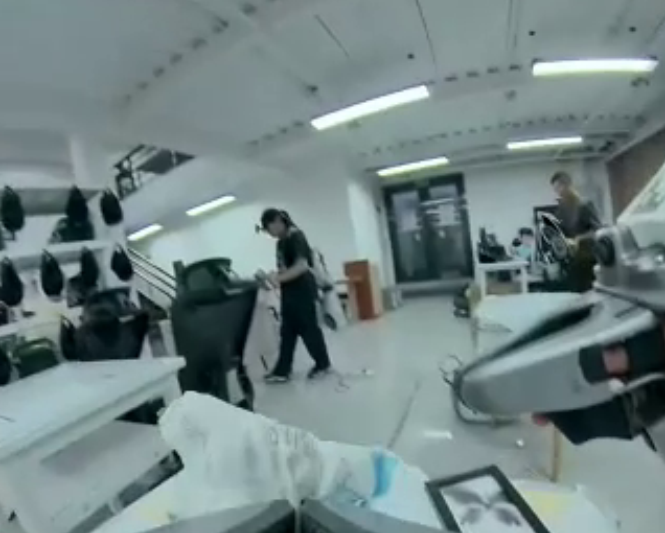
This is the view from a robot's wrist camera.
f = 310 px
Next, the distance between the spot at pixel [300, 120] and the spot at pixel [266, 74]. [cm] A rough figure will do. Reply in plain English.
Taking depth into account, the spot at pixel [300, 120] and the spot at pixel [266, 74] are 110 cm apart.
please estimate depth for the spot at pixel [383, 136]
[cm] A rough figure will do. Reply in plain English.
The distance between the lens and the spot at pixel [383, 136] is 493 cm.
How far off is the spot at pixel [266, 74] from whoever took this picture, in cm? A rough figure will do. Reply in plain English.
Seen from the camera, the spot at pixel [266, 74] lies at a depth of 281 cm.
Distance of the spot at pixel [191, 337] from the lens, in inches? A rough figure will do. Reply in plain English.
The camera is separated from the spot at pixel [191, 337] by 42 in.
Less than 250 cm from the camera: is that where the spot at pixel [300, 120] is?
no
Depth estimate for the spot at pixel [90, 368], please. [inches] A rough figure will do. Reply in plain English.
The estimated depth of the spot at pixel [90, 368] from the camera is 35 in.
